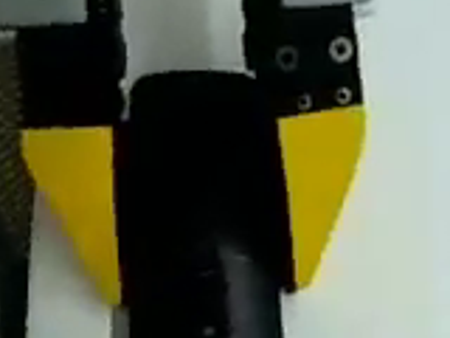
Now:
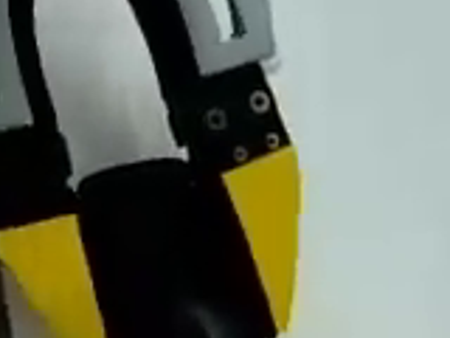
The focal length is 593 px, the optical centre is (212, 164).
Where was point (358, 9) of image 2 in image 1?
out of view
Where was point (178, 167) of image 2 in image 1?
[245, 85]
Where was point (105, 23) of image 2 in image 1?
out of view
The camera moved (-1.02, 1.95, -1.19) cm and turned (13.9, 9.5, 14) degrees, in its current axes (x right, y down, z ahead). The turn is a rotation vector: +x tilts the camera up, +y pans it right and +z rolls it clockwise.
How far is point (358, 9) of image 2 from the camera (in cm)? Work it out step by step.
Same point in image 1: out of view, so can't triangulate
Estimated depth ≈ 25.9 cm
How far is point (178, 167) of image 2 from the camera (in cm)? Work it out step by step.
Same point in image 1: (245, 85)
Lens distortion: small
Without the rotation = (245, 85) rotated by (-13.9, -9.5, -14) degrees = (144, 235)
Parallax in y = 235 - 167 = 68 px
Pixels from centre = 235 - 164 = 71 px
Depth = (focal length * move down - pixels from centre * move ahead) / parallax = (593 * 1.95 - 71 * (-1.19)) / 68 = (1156.35 - (-84.49)) / 68 = 1240.84 / 68 = 18.2 cm
